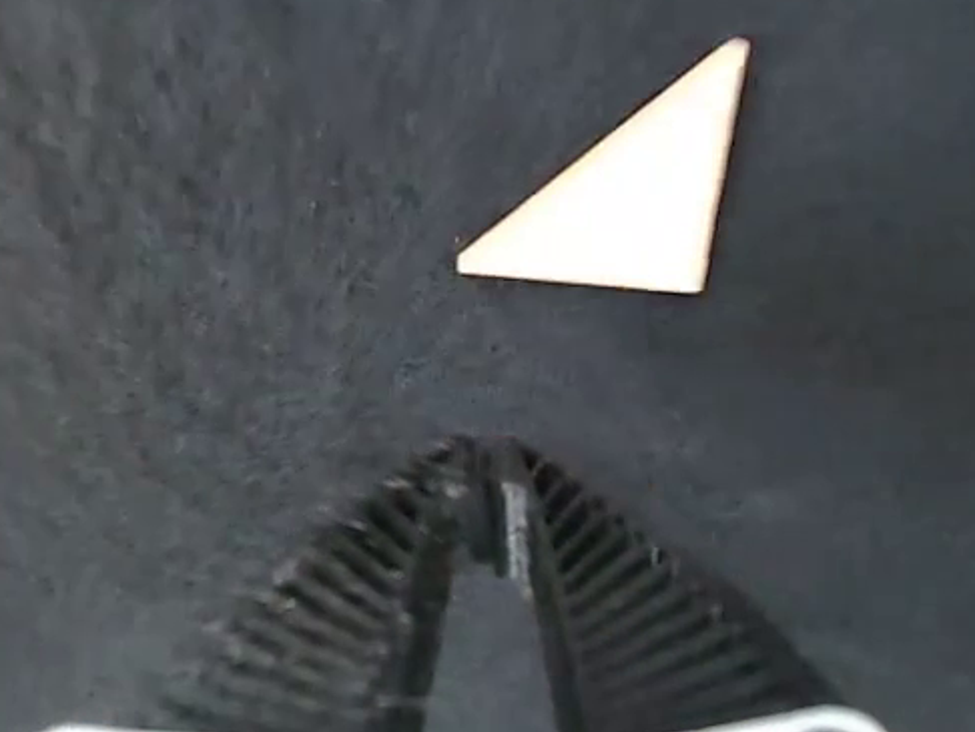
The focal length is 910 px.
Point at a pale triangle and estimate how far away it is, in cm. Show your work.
Position in the image: (630, 191)
Edge pixels: (594, 145), (705, 285)
Size in the image = sqrt((705 - 594)^2 + (285 - 145)^2) = 179 px
True size: about 2.8 cm
Distance = focal length * true size / size in the image = 910 * 2.8 / 179 = 14.2 cm
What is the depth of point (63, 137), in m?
0.134
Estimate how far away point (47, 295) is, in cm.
14.4
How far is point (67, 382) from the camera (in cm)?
15.0
